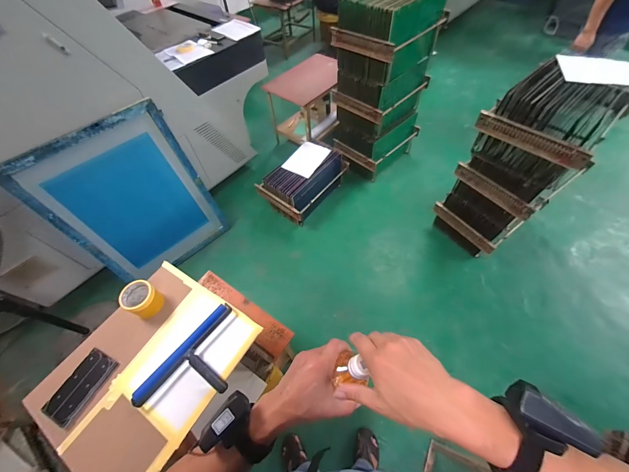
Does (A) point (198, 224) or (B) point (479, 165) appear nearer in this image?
(B) point (479, 165)

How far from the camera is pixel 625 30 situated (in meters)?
1.613

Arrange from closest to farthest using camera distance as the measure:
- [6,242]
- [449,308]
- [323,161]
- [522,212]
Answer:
[6,242] < [522,212] < [449,308] < [323,161]

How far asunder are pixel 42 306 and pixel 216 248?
940 mm

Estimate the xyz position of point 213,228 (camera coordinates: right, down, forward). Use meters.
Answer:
(-0.714, -0.054, 1.883)

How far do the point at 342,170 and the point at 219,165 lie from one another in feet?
3.052

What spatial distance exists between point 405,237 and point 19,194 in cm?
200.0

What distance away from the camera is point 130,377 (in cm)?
73.7

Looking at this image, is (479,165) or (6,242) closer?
(6,242)

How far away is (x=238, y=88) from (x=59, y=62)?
0.997 metres

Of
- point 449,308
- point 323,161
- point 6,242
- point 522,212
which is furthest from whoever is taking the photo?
point 323,161

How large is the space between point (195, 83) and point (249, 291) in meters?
1.344

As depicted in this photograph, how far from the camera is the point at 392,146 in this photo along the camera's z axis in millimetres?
2017

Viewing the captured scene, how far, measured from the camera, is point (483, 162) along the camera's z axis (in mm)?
1315

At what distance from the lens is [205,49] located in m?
1.778

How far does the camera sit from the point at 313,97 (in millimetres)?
1940

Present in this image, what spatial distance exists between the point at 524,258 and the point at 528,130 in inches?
36.04

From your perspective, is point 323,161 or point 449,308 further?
point 323,161

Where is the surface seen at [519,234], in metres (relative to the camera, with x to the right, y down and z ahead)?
(1.358, -0.011, 1.766)

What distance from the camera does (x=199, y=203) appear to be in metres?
1.761

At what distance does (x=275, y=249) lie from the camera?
1930mm

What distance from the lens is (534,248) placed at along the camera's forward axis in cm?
169.6

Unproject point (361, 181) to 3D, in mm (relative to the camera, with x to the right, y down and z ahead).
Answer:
(370, -424, 2089)
